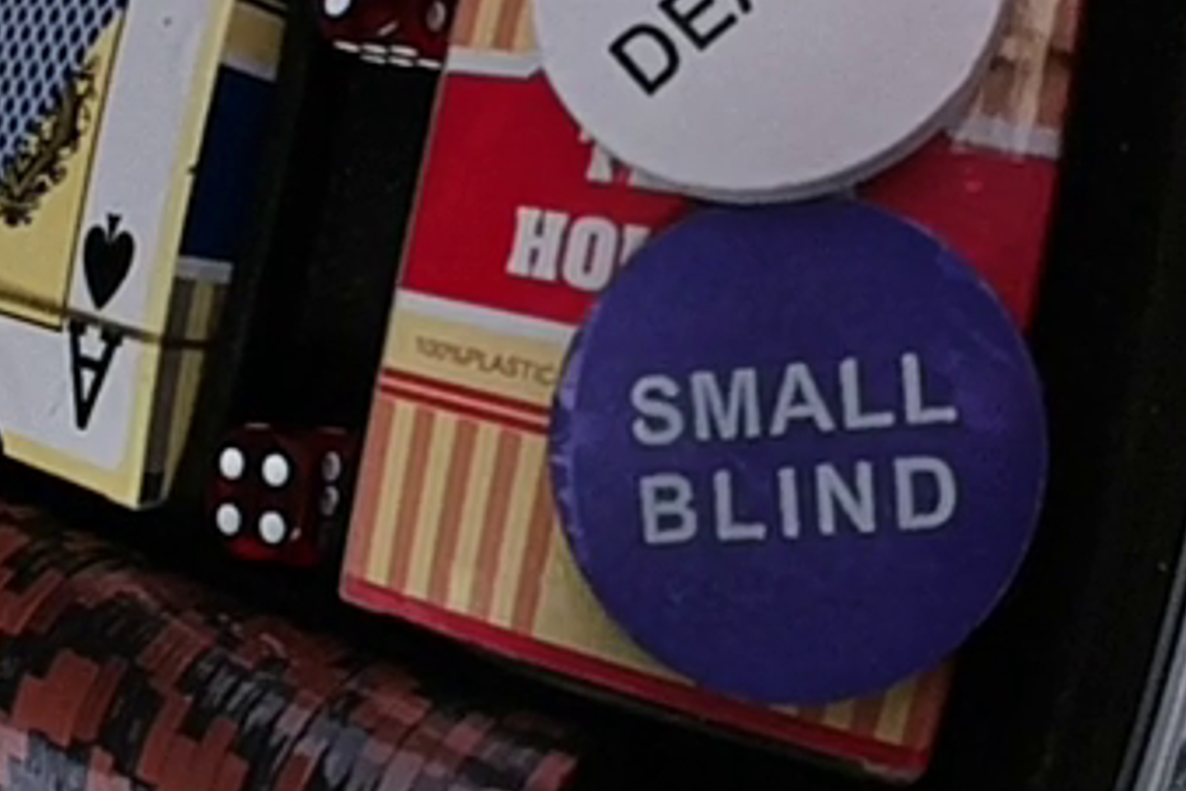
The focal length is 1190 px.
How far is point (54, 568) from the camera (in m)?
0.135
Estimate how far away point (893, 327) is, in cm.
10.3
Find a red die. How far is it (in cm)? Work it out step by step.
Location: (281, 481)
Edges: (277, 560), (284, 431)
Apparent size = √((284 − 277)² + (560 − 431)²) = 129 px
True size ≈ 1.6 cm
Distance from the camera = focal length × true size / apparent size = 1190 × 1.6 / 129 = 14.8 cm
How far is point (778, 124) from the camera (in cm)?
10.5
